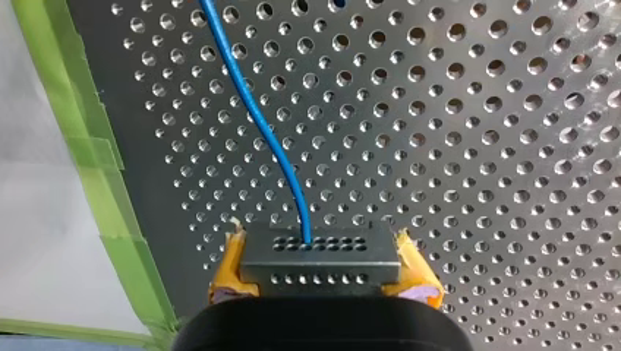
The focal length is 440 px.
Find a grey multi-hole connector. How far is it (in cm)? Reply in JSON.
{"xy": [343, 265], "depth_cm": 11.1}
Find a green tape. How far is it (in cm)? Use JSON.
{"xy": [44, 16], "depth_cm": 27.2}
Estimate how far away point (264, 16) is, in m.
0.244
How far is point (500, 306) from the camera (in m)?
0.320
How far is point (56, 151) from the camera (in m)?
0.336
